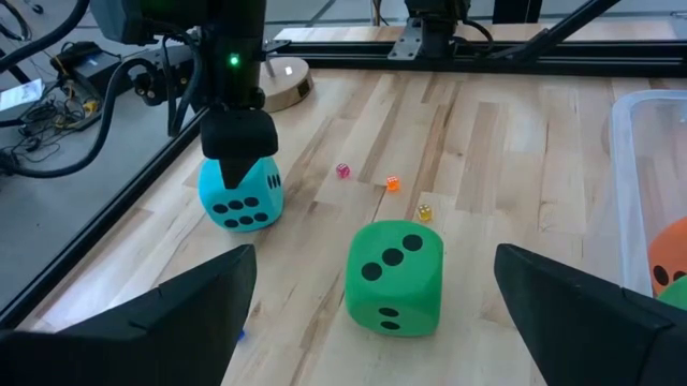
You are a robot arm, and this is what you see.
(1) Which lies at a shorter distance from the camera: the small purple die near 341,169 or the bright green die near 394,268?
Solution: the bright green die
